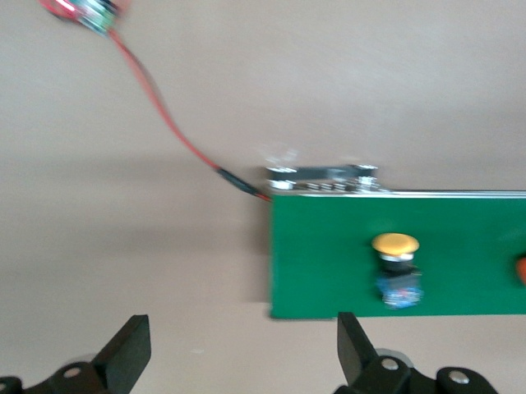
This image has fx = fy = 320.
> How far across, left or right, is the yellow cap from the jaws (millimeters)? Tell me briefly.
148 millimetres right, roughly.
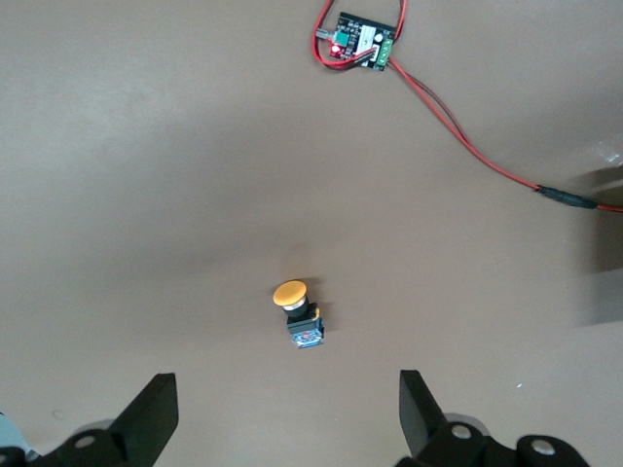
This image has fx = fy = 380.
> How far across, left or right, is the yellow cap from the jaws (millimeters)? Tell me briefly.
17 millimetres left, roughly.
